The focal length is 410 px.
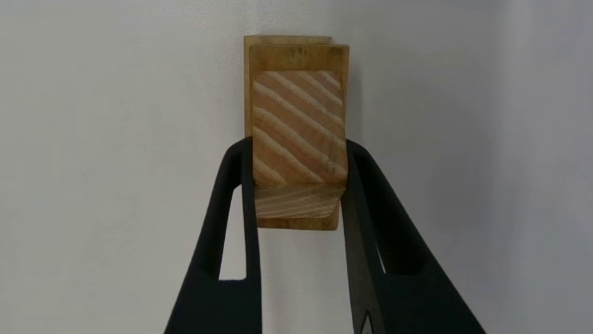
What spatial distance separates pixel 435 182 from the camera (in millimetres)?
173

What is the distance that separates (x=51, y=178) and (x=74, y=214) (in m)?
0.020

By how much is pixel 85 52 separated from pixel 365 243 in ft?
0.466

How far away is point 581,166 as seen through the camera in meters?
0.167

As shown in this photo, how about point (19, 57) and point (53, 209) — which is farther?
point (53, 209)

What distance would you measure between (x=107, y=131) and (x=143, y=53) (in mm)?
39

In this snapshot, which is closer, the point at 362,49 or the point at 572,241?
the point at 362,49

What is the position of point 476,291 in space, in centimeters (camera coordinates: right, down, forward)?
(8.1, 5.6, 18.8)

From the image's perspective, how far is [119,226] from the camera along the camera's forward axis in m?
0.189

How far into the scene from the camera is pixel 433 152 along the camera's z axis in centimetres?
16.9

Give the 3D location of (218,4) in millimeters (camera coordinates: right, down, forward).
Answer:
(-30, -62, 155)

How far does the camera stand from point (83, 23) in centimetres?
16.0

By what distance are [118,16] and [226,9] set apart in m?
0.044

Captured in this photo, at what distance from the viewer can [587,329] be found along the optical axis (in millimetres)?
191

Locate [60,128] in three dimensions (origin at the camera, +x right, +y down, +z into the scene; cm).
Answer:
(-10.6, -1.7, 17.5)

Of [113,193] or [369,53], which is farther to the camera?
[113,193]

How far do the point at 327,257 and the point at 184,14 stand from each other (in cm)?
12.0

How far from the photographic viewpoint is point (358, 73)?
160 millimetres

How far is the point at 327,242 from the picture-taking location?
0.185m

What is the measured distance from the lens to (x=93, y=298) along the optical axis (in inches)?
8.05
